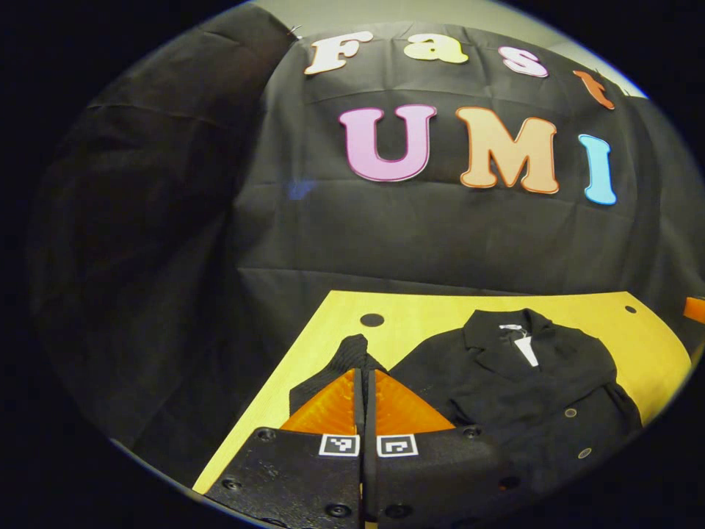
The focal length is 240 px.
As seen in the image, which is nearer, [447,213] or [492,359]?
[492,359]

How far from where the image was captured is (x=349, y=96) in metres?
0.600

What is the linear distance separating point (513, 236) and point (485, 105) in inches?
19.17

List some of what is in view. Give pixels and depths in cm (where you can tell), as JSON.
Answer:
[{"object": "jacket", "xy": [523, 390], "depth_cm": 20.6}, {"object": "sleeve", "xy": [348, 353]}, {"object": "table", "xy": [427, 311], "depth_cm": 48.2}]

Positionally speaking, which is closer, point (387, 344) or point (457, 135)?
point (387, 344)

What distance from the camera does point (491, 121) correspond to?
0.474 meters

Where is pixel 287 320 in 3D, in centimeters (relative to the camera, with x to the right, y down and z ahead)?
(-27.8, 26.8, 93.4)

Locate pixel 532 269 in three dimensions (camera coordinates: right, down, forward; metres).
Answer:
(0.568, 0.015, 0.579)

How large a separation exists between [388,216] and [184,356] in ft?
2.567

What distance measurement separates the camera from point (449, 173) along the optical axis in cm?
59.0

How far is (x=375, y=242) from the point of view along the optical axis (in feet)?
2.401

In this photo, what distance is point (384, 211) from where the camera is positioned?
0.691m

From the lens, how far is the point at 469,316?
447mm

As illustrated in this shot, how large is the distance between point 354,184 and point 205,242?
50.8 centimetres

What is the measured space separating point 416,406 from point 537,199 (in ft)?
2.402

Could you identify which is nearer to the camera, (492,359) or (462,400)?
(462,400)

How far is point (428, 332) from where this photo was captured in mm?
409

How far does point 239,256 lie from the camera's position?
0.833 m
